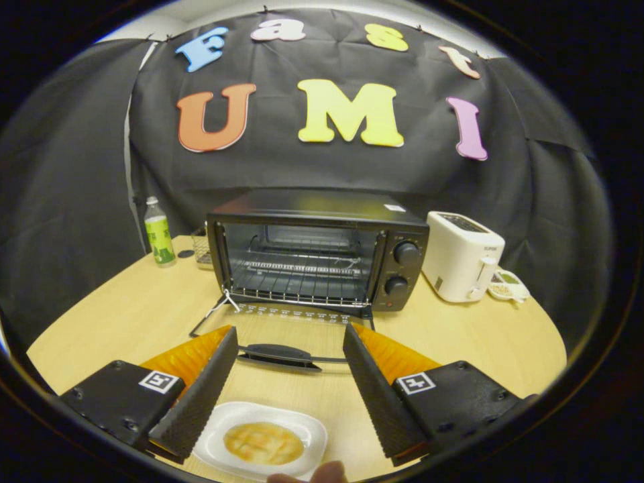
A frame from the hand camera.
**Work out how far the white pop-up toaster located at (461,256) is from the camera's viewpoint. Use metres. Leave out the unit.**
0.356

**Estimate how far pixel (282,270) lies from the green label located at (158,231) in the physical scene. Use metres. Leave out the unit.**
0.336

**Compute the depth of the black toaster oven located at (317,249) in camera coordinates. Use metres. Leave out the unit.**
0.533

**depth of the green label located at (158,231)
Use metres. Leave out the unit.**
0.433

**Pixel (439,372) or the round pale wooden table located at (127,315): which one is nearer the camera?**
pixel (439,372)

